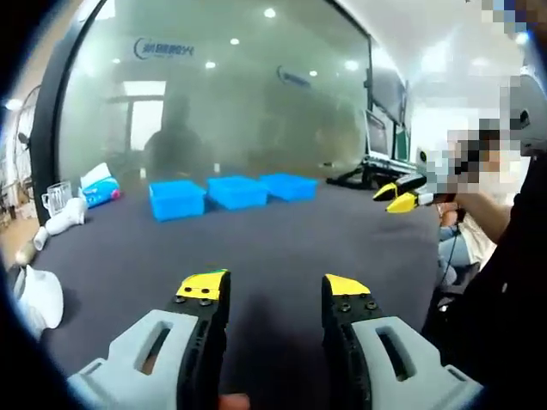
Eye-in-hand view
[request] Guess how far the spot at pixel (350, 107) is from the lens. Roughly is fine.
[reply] Around 42 inches.
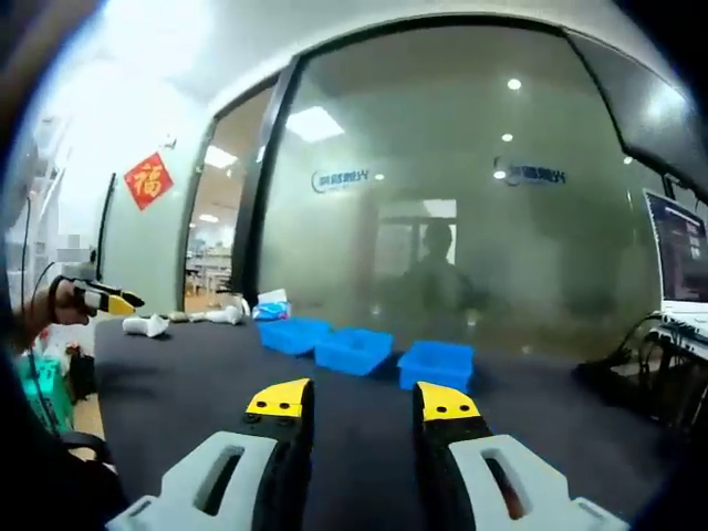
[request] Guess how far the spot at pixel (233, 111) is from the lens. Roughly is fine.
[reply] Around 53 inches.
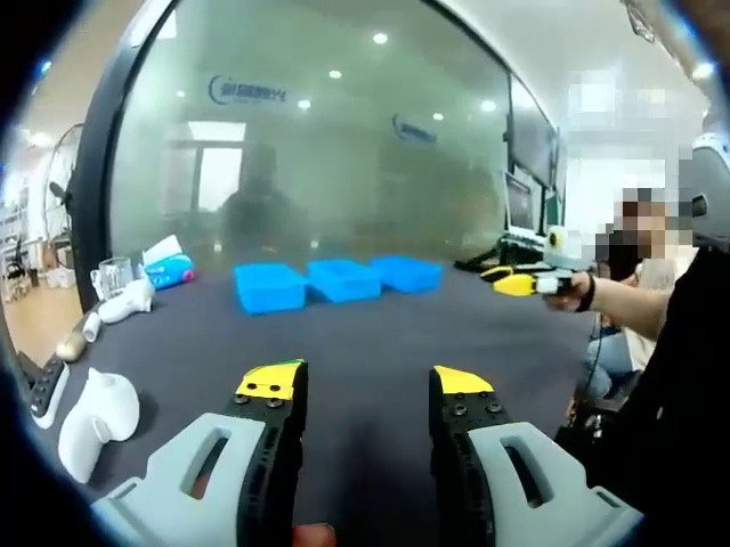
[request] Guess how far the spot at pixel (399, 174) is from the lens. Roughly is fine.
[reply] Around 33 inches.
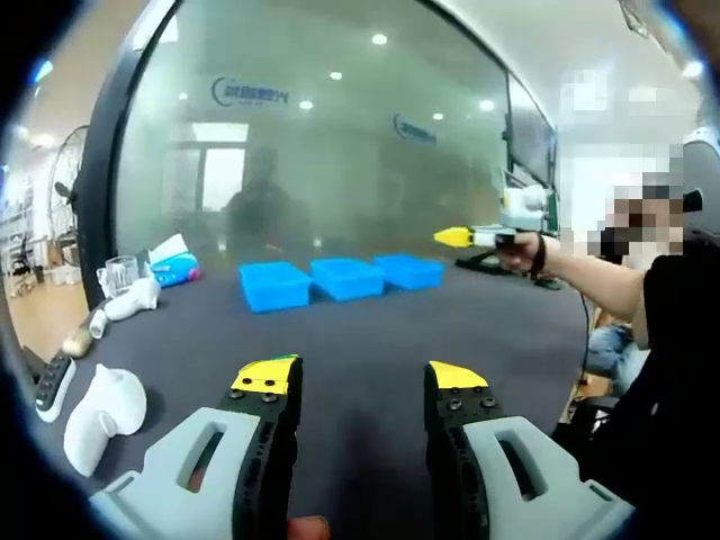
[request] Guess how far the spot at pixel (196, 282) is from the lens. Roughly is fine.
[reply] Around 19 inches.
